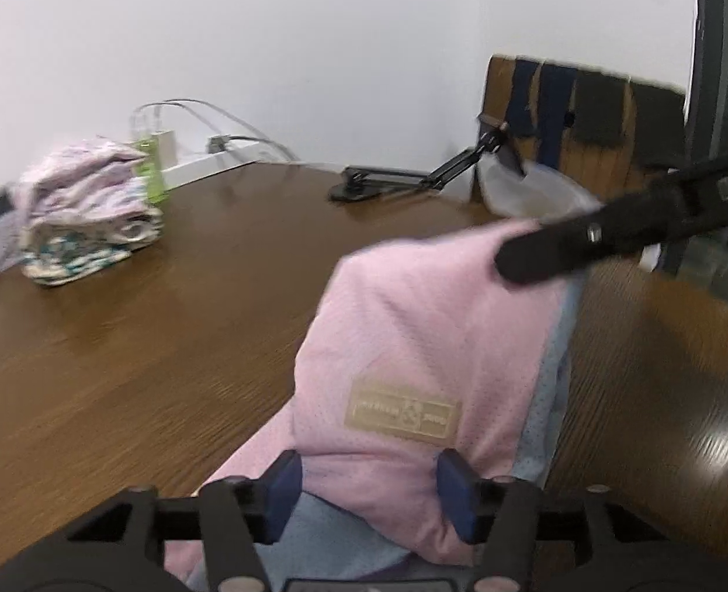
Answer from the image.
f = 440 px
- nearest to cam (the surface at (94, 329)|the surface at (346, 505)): the surface at (346, 505)
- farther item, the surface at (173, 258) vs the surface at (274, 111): the surface at (274, 111)
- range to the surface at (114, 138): 52.9 cm
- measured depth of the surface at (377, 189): 47.7 cm
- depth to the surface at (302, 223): 41.6 cm
